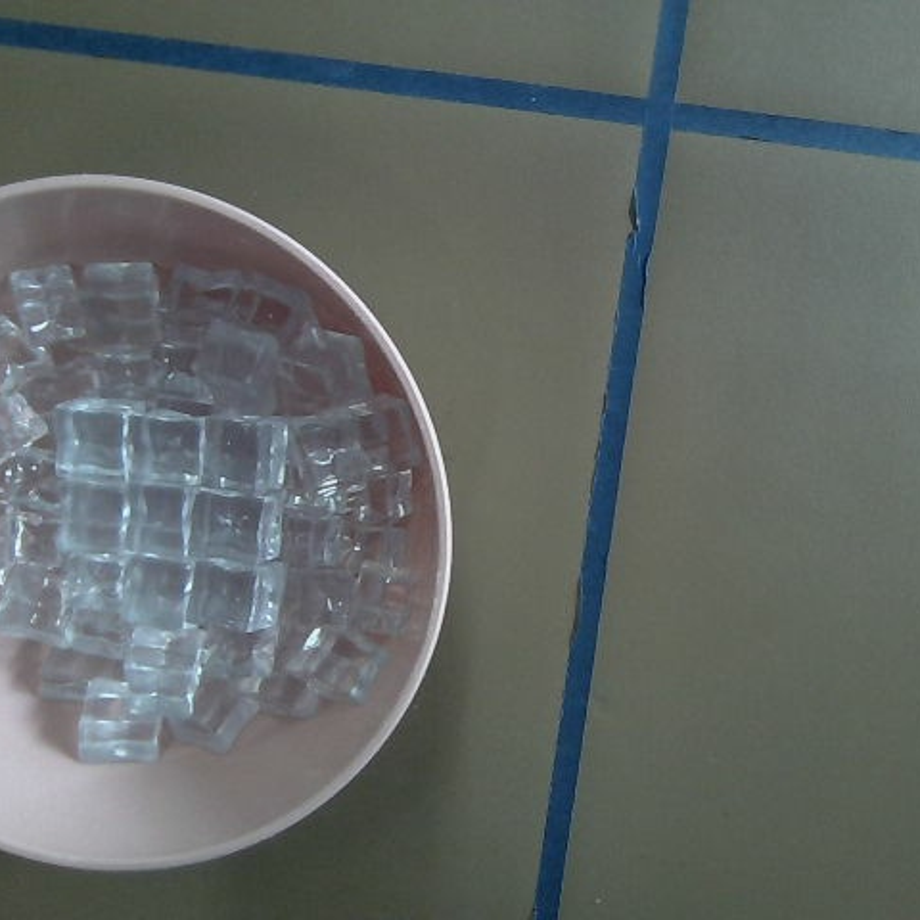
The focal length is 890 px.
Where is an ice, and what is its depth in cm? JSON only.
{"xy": [117, 727], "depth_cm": 30.3}
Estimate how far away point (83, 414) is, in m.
0.290
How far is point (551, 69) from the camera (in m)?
0.333
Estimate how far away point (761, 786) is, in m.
0.353
